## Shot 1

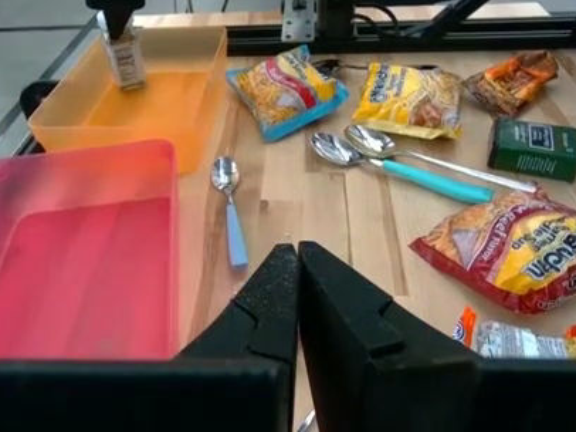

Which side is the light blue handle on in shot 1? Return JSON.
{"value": "right"}
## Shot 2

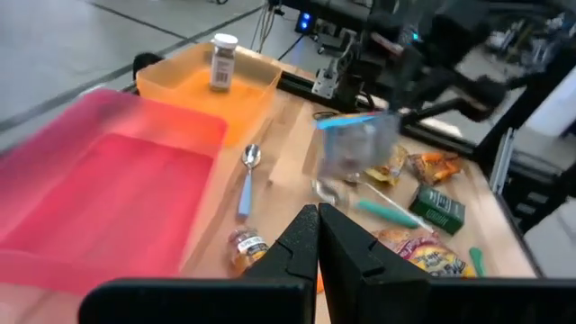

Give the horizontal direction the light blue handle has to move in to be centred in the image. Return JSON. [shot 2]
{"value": "left"}
